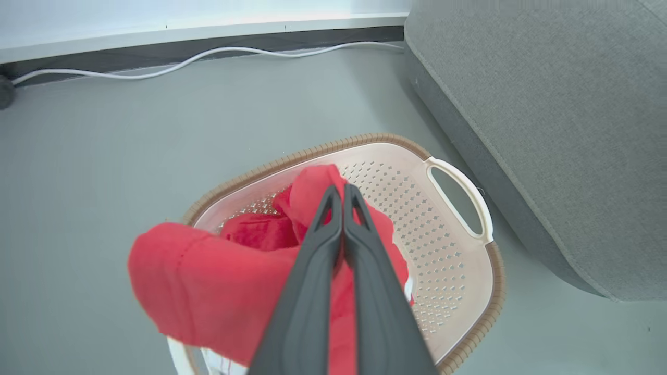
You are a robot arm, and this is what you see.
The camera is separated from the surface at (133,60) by thirty-eight centimetres.
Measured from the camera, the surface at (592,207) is twenty-six centimetres away.
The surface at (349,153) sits twenty-nine centimetres from the camera.
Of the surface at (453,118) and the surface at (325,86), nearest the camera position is the surface at (453,118).
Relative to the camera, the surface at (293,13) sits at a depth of forty-five centimetres.
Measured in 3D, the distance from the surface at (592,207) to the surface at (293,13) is fifty-one centimetres.
